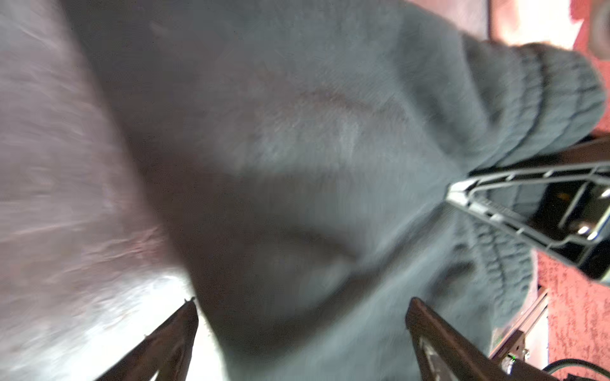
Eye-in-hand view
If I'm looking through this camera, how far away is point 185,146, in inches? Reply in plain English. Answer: The camera sees point 185,146 at a depth of 5.0 in.
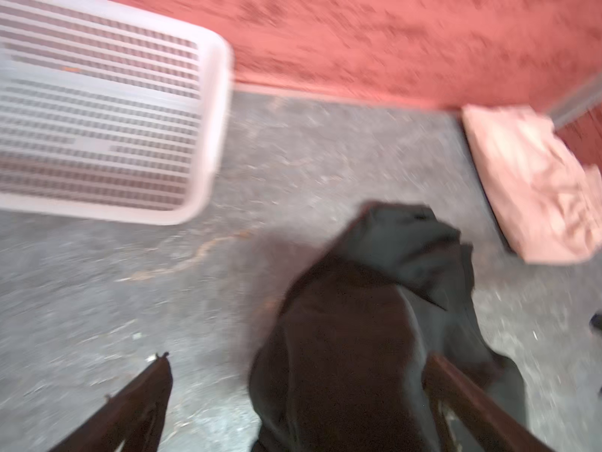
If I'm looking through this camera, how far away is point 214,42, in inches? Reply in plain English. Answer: The camera sees point 214,42 at a depth of 13.2 in.
